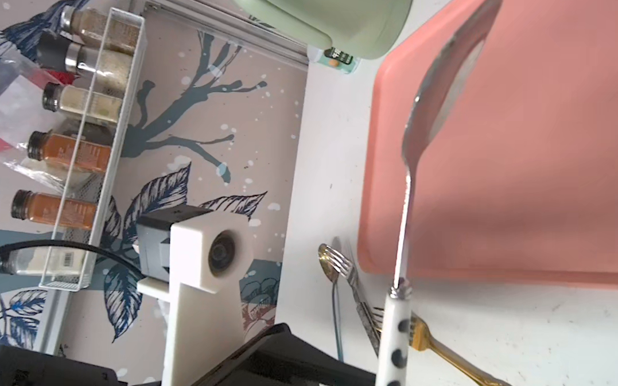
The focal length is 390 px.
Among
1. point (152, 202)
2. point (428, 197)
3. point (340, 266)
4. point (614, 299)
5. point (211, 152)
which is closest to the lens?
point (614, 299)

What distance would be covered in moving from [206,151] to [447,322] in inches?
24.55

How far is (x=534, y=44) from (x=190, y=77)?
69.1cm

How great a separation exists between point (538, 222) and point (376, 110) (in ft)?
0.972

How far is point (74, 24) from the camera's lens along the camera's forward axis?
0.687 metres

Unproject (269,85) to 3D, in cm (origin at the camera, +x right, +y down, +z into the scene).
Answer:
(-8.0, -22.5, 89.9)

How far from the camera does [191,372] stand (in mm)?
188

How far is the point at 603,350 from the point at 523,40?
0.761ft

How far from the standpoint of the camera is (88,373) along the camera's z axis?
209 mm

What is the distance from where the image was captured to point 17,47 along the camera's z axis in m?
0.688

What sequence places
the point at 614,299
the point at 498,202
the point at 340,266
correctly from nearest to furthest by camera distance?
the point at 614,299, the point at 498,202, the point at 340,266

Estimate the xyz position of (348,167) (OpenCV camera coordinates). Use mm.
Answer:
(63, -35, 583)

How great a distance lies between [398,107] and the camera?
1.557 feet

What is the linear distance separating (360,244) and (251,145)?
1.472 feet

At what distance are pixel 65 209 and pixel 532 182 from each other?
645 millimetres

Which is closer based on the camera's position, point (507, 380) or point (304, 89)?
point (507, 380)

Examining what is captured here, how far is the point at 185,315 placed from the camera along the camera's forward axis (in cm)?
18.1

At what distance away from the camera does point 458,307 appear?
12.69 inches

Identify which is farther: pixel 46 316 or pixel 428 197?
pixel 46 316

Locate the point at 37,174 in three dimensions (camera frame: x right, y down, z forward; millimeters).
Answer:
(-411, -26, 659)

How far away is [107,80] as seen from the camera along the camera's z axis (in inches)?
26.82

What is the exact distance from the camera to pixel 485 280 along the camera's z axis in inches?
11.72
